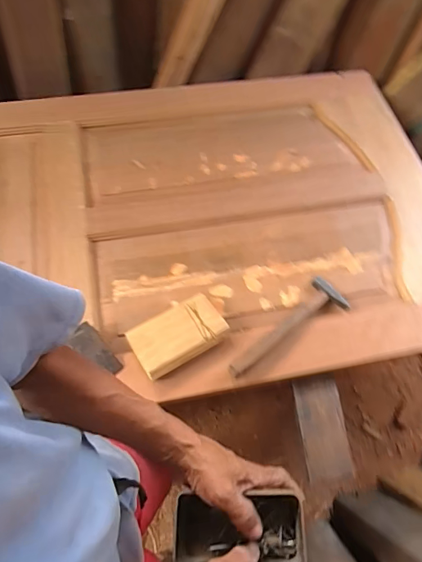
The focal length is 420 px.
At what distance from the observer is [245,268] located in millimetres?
875

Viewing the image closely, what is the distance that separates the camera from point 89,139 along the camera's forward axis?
1.015 m

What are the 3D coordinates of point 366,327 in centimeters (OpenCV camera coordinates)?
(30.4, 9.2, 81.3)

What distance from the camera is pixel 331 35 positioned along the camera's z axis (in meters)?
1.125

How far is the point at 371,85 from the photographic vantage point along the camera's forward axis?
3.849 feet

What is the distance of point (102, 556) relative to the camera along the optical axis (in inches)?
14.72

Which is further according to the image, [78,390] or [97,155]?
[97,155]

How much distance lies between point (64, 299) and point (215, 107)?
843mm

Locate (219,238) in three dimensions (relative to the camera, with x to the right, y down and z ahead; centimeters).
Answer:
(1.8, -9.3, 91.5)

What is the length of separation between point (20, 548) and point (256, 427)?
1180mm

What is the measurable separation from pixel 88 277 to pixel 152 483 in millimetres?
450

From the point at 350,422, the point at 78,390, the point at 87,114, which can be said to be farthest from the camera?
the point at 350,422

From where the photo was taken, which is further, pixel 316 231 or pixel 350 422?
pixel 350 422

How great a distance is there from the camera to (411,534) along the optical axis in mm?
1014

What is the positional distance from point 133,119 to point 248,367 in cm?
68.4

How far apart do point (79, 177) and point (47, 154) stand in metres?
0.109

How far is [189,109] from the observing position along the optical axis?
3.583ft

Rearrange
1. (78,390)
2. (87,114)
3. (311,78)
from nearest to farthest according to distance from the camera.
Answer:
1. (78,390)
2. (87,114)
3. (311,78)

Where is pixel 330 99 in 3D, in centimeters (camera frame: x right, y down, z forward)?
(32.4, -49.3, 113.1)

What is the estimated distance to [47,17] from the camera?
1.035m

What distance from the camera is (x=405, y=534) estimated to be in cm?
102.0

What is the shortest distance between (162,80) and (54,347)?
0.986m

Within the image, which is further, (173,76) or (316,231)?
(173,76)
